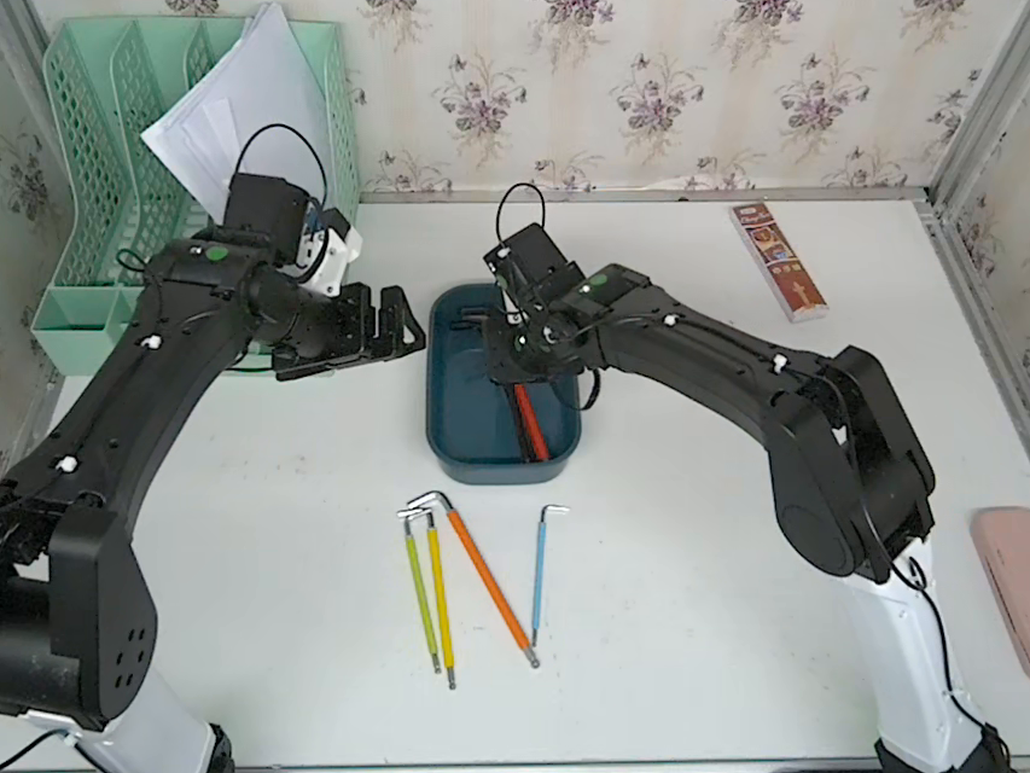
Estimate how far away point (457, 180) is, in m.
1.254
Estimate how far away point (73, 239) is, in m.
1.071
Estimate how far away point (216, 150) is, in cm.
94.5
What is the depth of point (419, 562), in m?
0.900
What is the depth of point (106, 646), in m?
0.453
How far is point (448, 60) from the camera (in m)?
1.122
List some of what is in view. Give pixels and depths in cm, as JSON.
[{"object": "green handled hex key", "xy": [405, 518], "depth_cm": 92.8}, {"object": "yellow handled hex key", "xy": [438, 576], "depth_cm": 88.8}, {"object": "blue handled hex key", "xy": [541, 528], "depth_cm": 92.5}, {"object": "orange handled hex key", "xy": [459, 526], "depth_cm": 92.2}]
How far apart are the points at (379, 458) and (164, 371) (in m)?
0.482
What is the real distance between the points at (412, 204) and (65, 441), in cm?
81.3
